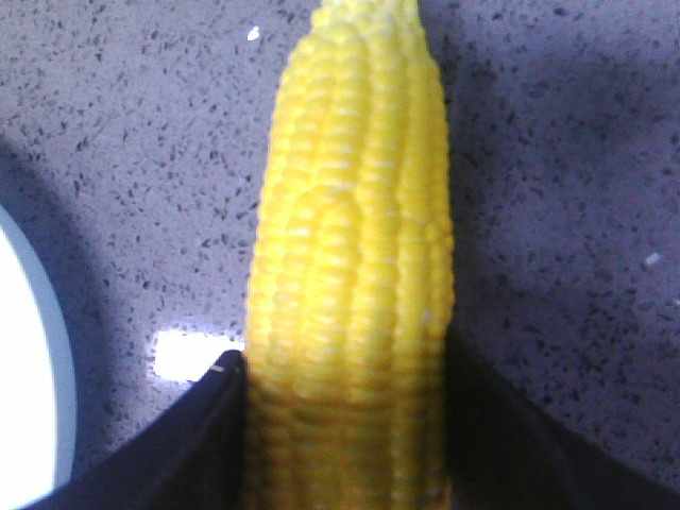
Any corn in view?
Yes.

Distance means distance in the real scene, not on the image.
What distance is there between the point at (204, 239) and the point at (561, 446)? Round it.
11 cm.

